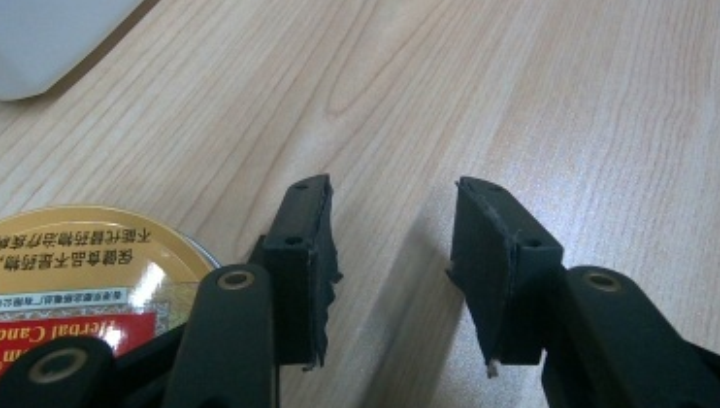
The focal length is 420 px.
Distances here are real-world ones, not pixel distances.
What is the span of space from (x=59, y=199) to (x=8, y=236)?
0.032 m

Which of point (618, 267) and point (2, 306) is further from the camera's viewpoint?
point (618, 267)

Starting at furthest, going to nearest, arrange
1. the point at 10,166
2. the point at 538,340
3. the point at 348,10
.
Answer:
the point at 348,10 → the point at 10,166 → the point at 538,340

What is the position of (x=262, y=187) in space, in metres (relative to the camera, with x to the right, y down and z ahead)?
(-0.027, -0.005, 0.115)

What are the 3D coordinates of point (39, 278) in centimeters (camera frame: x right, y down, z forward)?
(-6.1, 1.4, 7.9)

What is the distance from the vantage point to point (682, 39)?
5.93 inches

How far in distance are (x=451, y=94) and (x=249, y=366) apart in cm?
10.7

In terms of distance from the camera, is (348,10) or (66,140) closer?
(66,140)

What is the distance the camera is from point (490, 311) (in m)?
0.076

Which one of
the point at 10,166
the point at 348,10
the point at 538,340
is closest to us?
the point at 538,340

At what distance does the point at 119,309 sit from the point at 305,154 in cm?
6.2

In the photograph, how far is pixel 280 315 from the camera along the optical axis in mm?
74

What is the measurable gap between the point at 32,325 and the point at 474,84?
0.422ft

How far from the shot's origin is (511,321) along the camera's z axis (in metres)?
0.071

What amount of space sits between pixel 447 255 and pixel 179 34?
0.109 metres

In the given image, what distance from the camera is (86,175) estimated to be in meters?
0.113

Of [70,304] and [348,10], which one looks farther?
[348,10]

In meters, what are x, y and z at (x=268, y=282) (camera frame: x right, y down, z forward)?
(-0.015, 0.012, 0.067)

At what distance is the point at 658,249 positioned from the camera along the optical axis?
0.384 feet

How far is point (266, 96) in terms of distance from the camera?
128mm

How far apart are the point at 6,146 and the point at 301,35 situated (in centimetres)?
9.1

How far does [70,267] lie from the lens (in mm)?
80

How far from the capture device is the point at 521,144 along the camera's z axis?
12.7 centimetres
